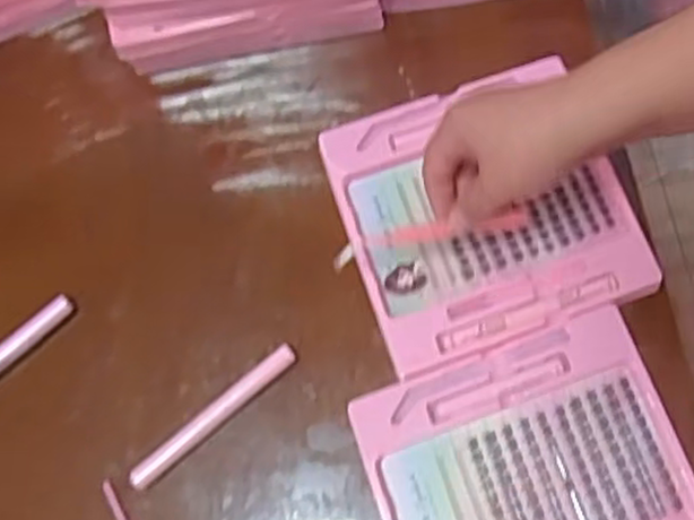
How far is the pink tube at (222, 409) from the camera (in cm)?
55.5
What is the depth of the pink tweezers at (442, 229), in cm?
54.9
